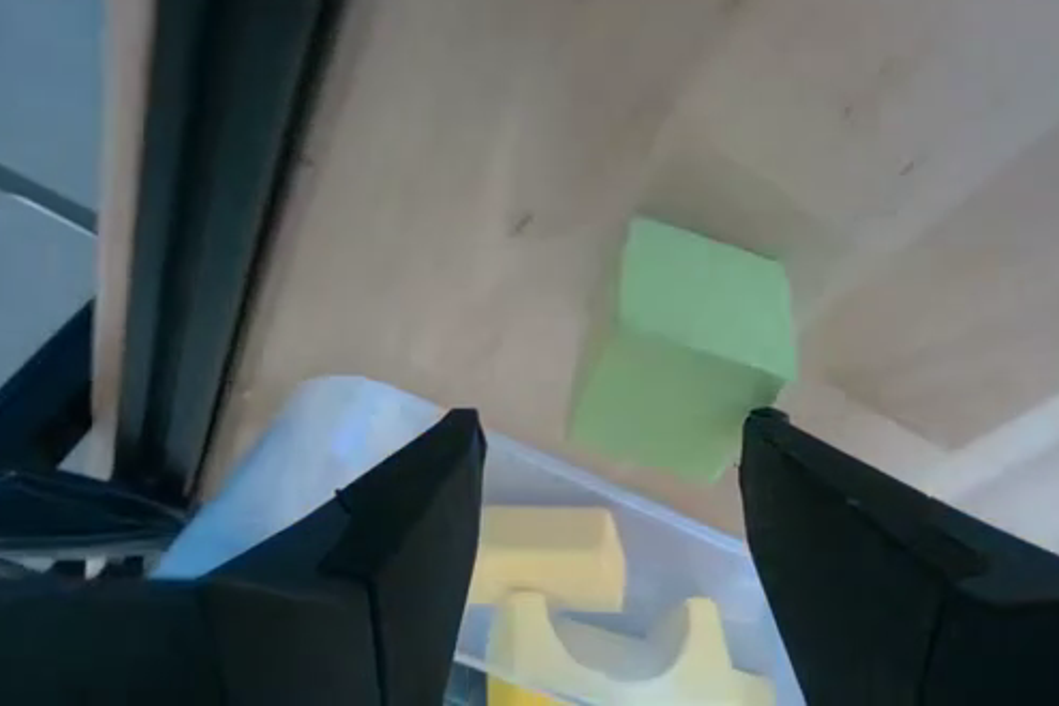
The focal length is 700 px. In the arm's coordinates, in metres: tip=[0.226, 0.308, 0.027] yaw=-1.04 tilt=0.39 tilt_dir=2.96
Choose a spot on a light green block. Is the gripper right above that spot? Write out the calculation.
Light green block: at (687, 345)
Going straight down, the gripper lands at: (616, 414)
Offset right in the picture ≈ 0.010 m
Offset up in the picture ≈ 0.017 m
Picture right, in the arm's axes = (cos(yaw), sin(yaw)) = (cos(-1.04), sin(-1.04)) = (0.506, -0.862)
Picture up, in the arm's axes = (-sin(yaw), cos(yaw)) = (0.862, 0.506)
Move = offset right × picture right + offset up × picture up = 0.010 × (0.506, -0.862) + 0.017 × (0.862, 0.506) = (0.020, 0.000) m
Goal = tip + move = (0.226, 0.308) + (0.020, 0.000) = (0.246, 0.308) m
Distance to move = √(0.020² + 0.000²) = 0.02000 m
Lined up (within 0.02 m)? 0.02000 ≥ 0.02, so no
